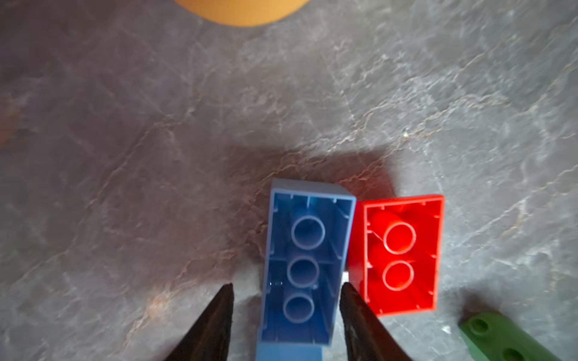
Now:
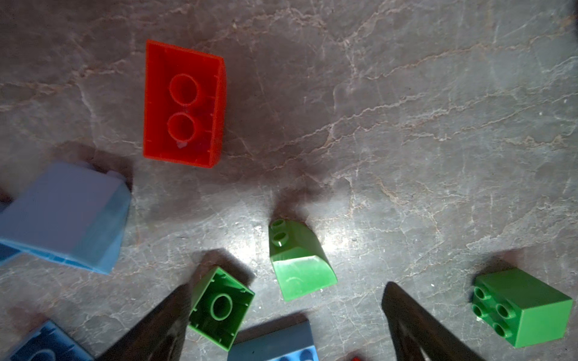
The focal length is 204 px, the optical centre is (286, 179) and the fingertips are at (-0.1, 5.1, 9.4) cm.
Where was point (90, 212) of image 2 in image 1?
out of view
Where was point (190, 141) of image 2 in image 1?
[405, 285]
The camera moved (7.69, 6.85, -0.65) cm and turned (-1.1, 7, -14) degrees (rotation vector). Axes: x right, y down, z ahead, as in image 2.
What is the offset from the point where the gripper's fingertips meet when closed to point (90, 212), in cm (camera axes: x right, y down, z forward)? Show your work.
In image 1: out of view, so can't triangulate
Depth by eye ≈ 9.8 cm
Right of the camera = (x − centre x) × depth / focal length = (90 − 286) × 9.8 / 204 = -9.4 cm
Down from the camera = (y − centre y) × depth / focal length = (212 − 179) × 9.8 / 204 = 1.6 cm
Offset = (right, down, depth) − fingertips = (-9.4, 1.6, 9.8) − (-0.1, 5.1, 9.4) = (-9.3, -3.5, 0.4) cm
Is that point where the fingertips would close? no
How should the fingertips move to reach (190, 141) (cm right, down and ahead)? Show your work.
In image 1: (405, 285)
Lens distortion: small
Corrected for the turn = (405, 285) rotated by (1.1, -7, 14) degrees = (347, 296)
Parallax in x = 347 − 190 = 157 px
Pixels from centre = 347 − 286 = 61 px
Depth = (focal length × move right − pixels from centre × move ahead) / parallax = (204 × 7.69 − 61 × (-0.65)) / 157 = (1568.76 − (-39.65)) / 157 = 1608.41 / 157 = 10.2 cm
Right of the camera = (x − centre x) × depth / focal length = (190 − 286) × 10.2 / 204 = -4.8 cm
Down from the camera = (y − centre y) × depth / focal length = (141 − 179) × 10.2 / 204 = -1.9 cm
Offset = (right, down, depth) − fingertips = (-4.8, -1.9, 10.2) − (-0.1, 5.1, 9.4) = (-4.7, -7.0, 0.8) cm
Is that point where the fingertips would close? no
